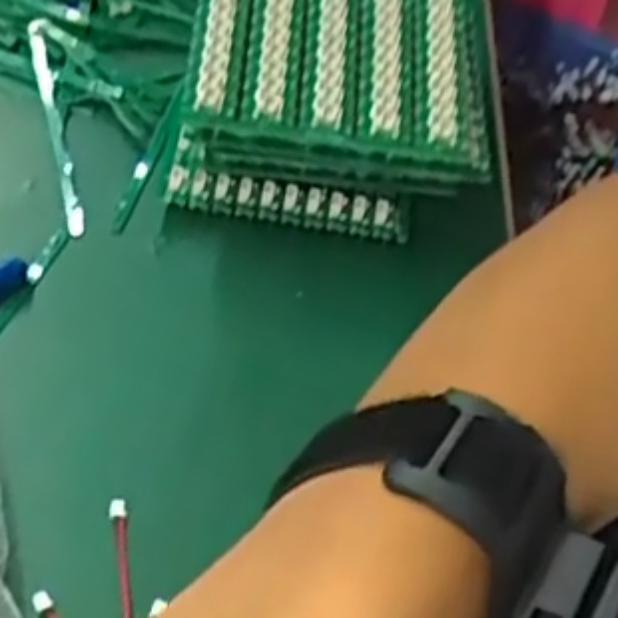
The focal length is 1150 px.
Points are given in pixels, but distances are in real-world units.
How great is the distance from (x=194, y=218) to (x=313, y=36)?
7.1 centimetres

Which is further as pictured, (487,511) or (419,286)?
(419,286)

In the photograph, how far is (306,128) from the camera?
344 millimetres

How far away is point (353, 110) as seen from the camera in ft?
1.162

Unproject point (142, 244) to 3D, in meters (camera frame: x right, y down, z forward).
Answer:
(-0.054, -0.021, 0.372)

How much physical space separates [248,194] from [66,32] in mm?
99

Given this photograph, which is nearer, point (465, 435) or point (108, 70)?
point (465, 435)

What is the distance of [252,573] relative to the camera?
23.0cm

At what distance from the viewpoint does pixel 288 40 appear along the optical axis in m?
0.360

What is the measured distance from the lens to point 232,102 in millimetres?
348

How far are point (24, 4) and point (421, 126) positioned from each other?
0.158m

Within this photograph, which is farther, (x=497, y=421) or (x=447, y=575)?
(x=497, y=421)

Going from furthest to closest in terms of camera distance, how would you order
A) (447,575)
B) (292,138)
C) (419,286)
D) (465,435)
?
(419,286) > (292,138) > (465,435) > (447,575)

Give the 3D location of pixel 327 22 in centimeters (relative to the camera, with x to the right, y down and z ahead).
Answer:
(0.6, -9.3, 37.0)

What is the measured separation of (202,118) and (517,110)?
0.610 meters

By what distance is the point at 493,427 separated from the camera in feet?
0.824

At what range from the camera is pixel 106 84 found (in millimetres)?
399

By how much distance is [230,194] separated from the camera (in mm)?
370

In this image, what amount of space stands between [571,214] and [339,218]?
0.077 metres

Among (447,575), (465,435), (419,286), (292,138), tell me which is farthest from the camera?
(419,286)

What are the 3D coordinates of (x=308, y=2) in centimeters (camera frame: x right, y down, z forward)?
(0.0, -10.3, 37.9)

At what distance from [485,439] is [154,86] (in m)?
0.211

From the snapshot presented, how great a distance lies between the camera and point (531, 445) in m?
0.254
